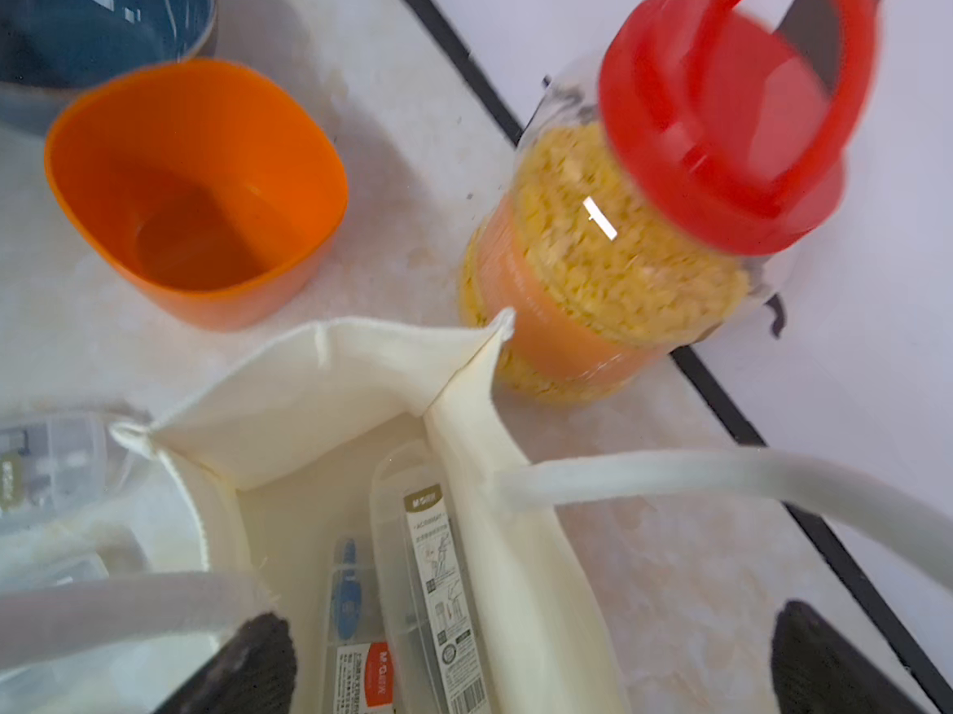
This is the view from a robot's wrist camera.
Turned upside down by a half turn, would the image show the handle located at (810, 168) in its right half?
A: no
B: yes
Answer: A
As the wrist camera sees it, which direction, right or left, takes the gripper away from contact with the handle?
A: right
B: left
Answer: B
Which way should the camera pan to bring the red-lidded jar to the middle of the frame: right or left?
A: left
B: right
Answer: B
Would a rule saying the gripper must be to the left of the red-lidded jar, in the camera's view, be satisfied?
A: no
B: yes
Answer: B
